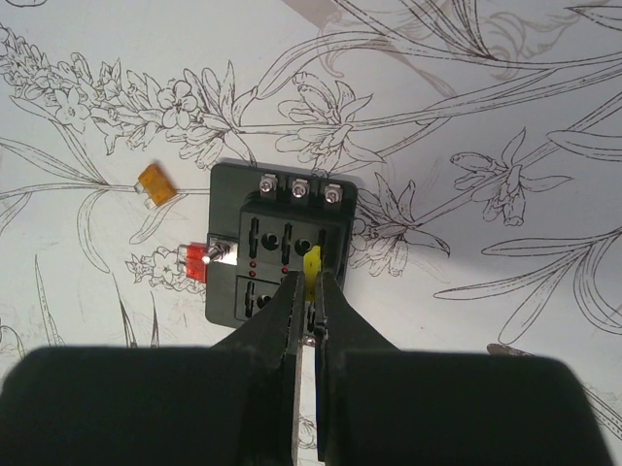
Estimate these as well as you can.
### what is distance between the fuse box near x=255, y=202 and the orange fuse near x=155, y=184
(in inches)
2.3 in

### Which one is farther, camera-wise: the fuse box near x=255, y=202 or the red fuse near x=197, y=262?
the red fuse

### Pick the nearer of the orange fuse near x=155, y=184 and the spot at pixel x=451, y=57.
the spot at pixel x=451, y=57

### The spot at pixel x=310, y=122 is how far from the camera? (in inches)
6.7 in

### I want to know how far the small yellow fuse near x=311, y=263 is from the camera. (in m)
0.143 m

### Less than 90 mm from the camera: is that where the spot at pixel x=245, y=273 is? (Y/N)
N

